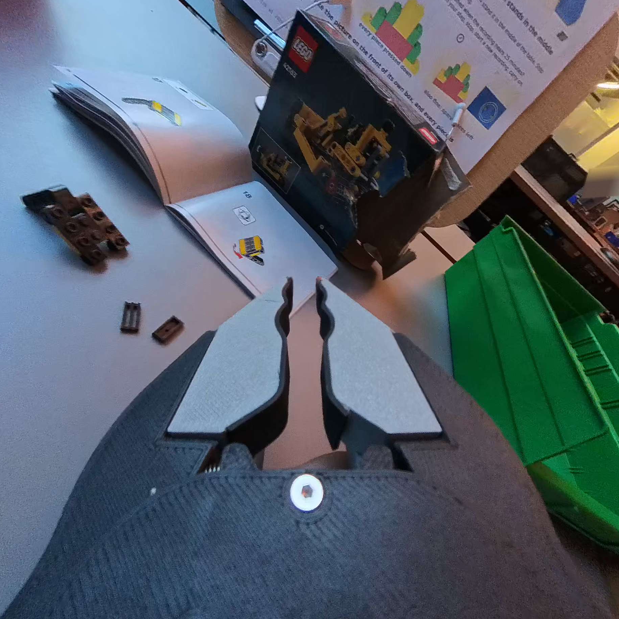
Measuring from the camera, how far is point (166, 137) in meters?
0.188

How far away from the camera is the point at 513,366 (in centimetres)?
23.1

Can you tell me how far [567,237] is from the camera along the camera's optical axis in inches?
56.83

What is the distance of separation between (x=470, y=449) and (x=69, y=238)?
0.188 meters

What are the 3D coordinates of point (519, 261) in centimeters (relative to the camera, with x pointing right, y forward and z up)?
(22.0, 28.9, 5.0)

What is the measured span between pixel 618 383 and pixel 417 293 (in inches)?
10.01

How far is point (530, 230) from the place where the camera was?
4.925ft

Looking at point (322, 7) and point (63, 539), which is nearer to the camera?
point (63, 539)

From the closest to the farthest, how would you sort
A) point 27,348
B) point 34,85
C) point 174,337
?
1. point 27,348
2. point 174,337
3. point 34,85

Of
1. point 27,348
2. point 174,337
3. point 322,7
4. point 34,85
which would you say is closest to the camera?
point 27,348

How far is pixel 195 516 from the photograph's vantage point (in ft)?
0.153

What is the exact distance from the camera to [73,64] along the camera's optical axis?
8.42 inches

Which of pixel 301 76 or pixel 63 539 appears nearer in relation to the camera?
pixel 63 539

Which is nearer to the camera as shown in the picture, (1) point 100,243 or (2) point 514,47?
(1) point 100,243

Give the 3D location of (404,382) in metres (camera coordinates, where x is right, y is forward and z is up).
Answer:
(0.027, 0.077, -0.021)

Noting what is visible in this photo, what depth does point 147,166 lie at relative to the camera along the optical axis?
0.595 ft

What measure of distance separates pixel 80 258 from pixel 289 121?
0.193 meters

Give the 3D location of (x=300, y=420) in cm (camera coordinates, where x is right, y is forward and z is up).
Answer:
(-0.6, 17.1, -7.0)

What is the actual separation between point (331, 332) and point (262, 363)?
0.028 meters

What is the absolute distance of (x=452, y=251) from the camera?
0.480 metres

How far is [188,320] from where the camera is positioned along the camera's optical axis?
0.536ft

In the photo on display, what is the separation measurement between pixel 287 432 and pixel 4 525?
0.115 metres

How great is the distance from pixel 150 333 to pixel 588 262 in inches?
81.56
